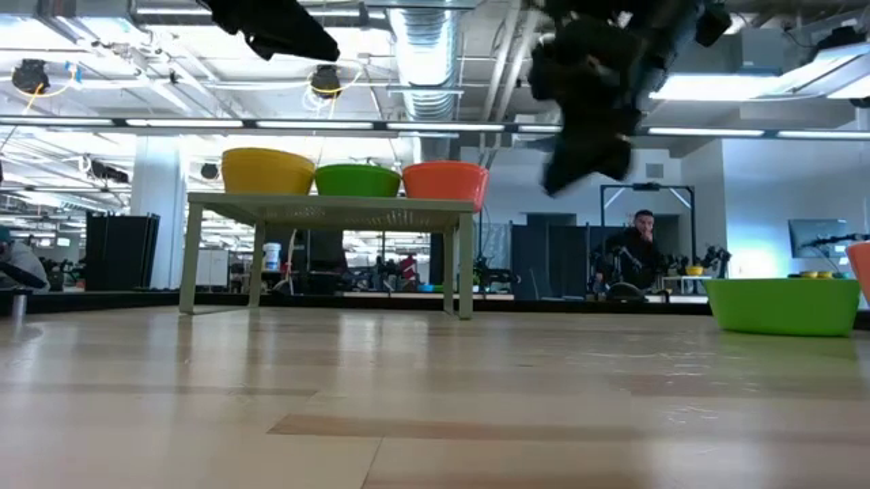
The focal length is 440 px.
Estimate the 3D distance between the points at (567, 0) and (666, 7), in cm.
8.4
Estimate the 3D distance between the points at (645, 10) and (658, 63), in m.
0.051
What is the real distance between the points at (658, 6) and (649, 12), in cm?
0.9
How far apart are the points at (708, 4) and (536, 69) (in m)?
0.152
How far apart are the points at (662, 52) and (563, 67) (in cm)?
7.8
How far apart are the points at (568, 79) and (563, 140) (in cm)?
7.2
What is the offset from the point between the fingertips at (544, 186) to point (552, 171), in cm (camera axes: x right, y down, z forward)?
0.4, -1.1, -1.3
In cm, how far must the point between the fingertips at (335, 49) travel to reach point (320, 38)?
1.9
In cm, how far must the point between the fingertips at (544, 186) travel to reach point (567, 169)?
2.5
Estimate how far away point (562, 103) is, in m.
0.370
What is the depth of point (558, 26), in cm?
38.5
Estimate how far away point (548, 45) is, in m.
0.381
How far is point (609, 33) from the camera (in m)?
0.306
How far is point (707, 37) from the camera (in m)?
0.400
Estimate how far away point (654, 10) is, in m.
0.374
